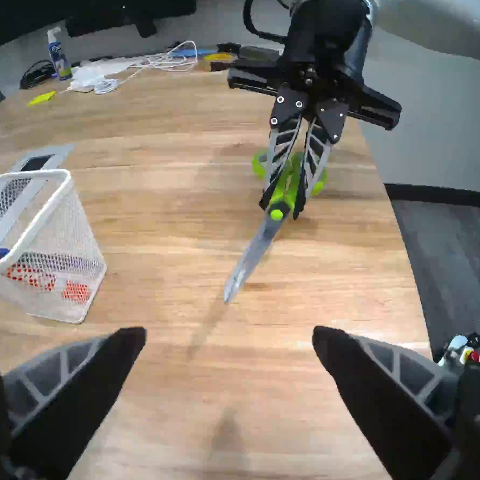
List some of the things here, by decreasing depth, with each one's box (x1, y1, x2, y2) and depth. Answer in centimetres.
blue spray bottle: [48, 27, 72, 81]; 78.0 cm
white cable: [94, 40, 198, 94]; 76.0 cm
white plastic bag: [69, 58, 143, 92]; 70.2 cm

